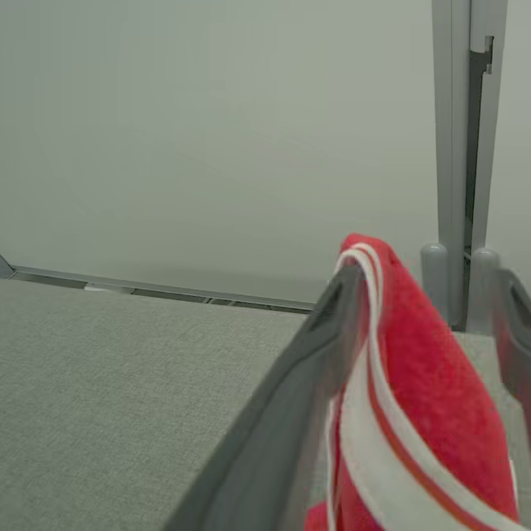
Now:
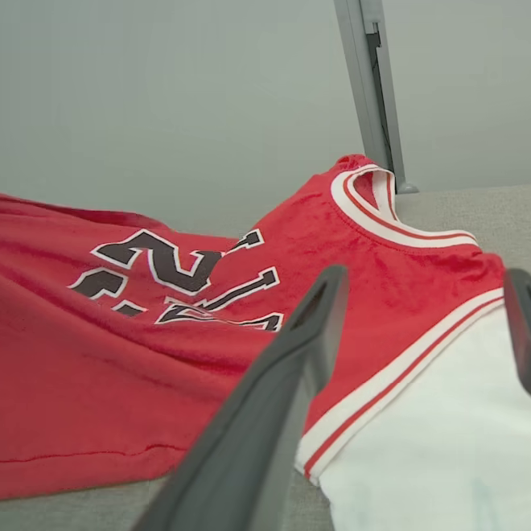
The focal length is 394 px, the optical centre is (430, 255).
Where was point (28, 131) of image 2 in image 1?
[17, 105]
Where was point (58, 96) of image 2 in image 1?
[49, 71]
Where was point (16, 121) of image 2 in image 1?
[3, 92]
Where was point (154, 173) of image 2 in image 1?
[166, 178]
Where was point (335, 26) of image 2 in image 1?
[428, 35]
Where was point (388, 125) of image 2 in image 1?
[475, 176]
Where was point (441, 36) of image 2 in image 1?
out of view
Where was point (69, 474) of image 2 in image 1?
out of view
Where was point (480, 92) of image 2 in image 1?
out of view
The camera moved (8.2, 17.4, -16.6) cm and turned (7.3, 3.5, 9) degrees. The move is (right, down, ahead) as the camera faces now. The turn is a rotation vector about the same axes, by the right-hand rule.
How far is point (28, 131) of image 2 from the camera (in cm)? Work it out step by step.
Same point in image 1: (17, 105)
Lens distortion: too large to triangulate
Depth: about 68.0 cm
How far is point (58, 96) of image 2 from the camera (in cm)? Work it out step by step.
Same point in image 1: (49, 71)
Lens distortion: too large to triangulate
Depth: about 64.3 cm
